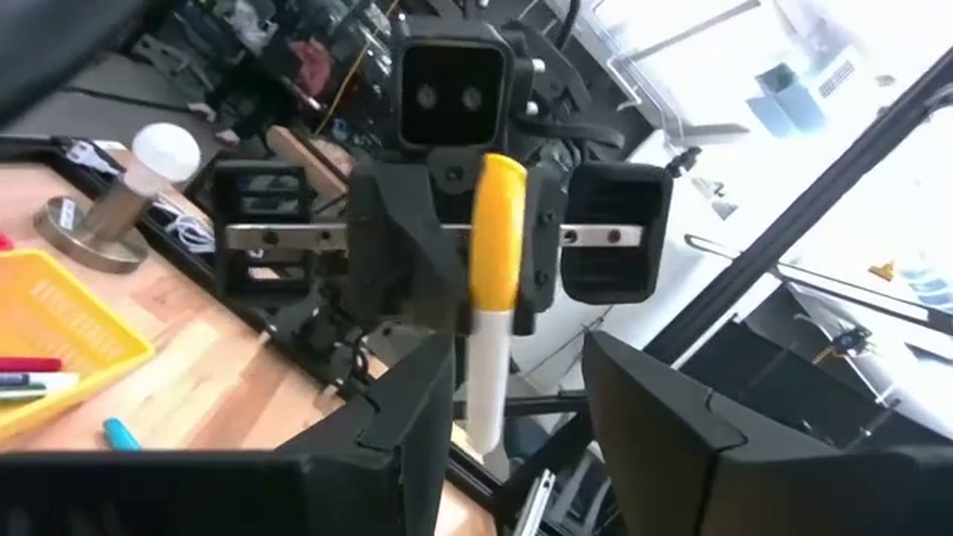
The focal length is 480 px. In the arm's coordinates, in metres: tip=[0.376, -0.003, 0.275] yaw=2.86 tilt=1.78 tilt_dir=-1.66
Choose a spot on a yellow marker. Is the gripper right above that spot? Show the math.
Yellow marker: at (495, 235)
Going straight down, the gripper lands: below the image
Offset right in the image ~ -0.022 m
Offset up in the image ~ 0.009 m
Image right, in the arm's axes = (cos(yaw), sin(yaw)) = (cos(2.86), sin(2.86)) = (-0.961, 0.278)
Image up, in the arm's axes = (-sin(yaw), cos(yaw)) = (-0.278, -0.961)
Move = offset right * image right + offset up * image up = -0.022 * (-0.961, 0.278) + 0.009 * (-0.278, -0.961) = (0.019, -0.015) m
Target = tip + move = (0.376, -0.003) + (0.019, -0.015) = (0.395, -0.018) m
Length of the move = sqrt(0.019**2 + (-0.015)**2) = 0.024 m
Lined up (within 0.02 m)? 0.024 >= 0.02, so no
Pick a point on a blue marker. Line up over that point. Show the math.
Blue marker: at (121, 439)
Going straight down, the gripper lands: below the image
Offset right in the image ~ -0.123 m
Offset up in the image ~ 0.220 m
Image right, in the arm's axes = (cos(yaw), sin(yaw)) = (cos(2.86), sin(2.86)) = (-0.961, 0.278)
Image up, in the arm's axes = (-sin(yaw), cos(yaw)) = (-0.278, -0.961)
Move = offset right * image right + offset up * image up = -0.123 * (-0.961, 0.278) + 0.220 * (-0.278, -0.961) = (0.057, -0.246) m
Target = tip + move = (0.376, -0.003) + (0.057, -0.246) = (0.433, -0.249) m
Length of the move = sqrt(0.057**2 + (-0.246)**2) = 0.253 m
Lined up before moving (within 0.02 m)? 0.253 >= 0.02, so no
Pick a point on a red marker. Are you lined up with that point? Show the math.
Red marker: at (54, 362)
Going straight down, the gripper lands: below the image
Offset right in the image ~ -0.197 m
Offset up in the image ~ 0.228 m
Image right, in the arm's axes = (cos(yaw), sin(yaw)) = (cos(2.86), sin(2.86)) = (-0.961, 0.278)
Image up, in the arm's axes = (-sin(yaw), cos(yaw)) = (-0.278, -0.961)
Move = offset right * image right + offset up * image up = -0.197 * (-0.961, 0.278) + 0.228 * (-0.278, -0.961) = (0.126, -0.274) m
Target = tip + move = (0.376, -0.003) + (0.126, -0.274) = (0.502, -0.277) m
Length of the move = sqrt(0.126**2 + (-0.274)**2) = 0.302 m
Lined up (within 0.02 m)? 0.302 >= 0.02, so no
